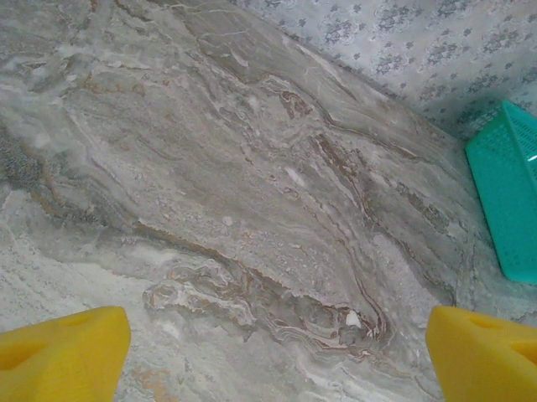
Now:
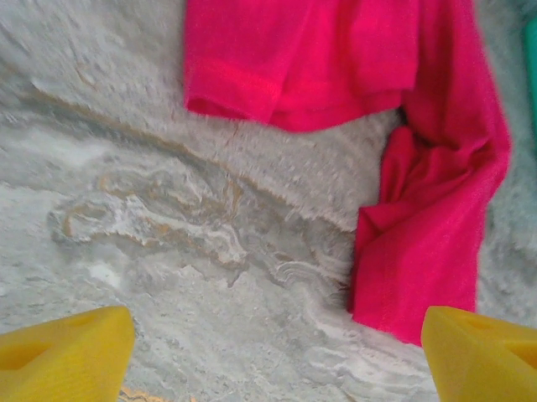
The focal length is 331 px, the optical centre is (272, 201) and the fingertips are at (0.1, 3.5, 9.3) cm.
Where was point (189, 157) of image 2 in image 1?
[219, 257]
